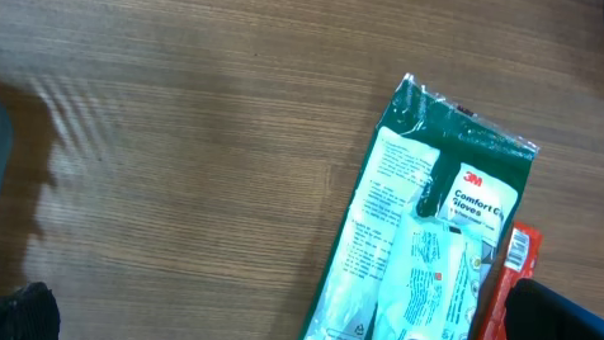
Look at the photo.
**Question:** If you measured straight from pixel column 19, row 281 to pixel column 72, row 286 with a ruler, what would you get? No need to be exact. Write numbers in words.
**Answer:** four centimetres

**Question:** How far away does pixel column 330, row 193 sit from the point where this was shot? No need to be exact. Write numbers in words.
**Answer:** thirty-three centimetres

**Question:** How far does pixel column 19, row 281 lie from the point of view of this shot? No need to be exact. Write numbers in words.
**Answer:** twenty-eight centimetres

**Question:** At what distance from the camera does pixel column 72, row 286 appear? No need to be exact. Write numbers in words.
**Answer:** twenty-nine centimetres

**Question:** please estimate depth for pixel column 515, row 52
No need to be exact. Write numbers in words.
**Answer:** thirty-six centimetres

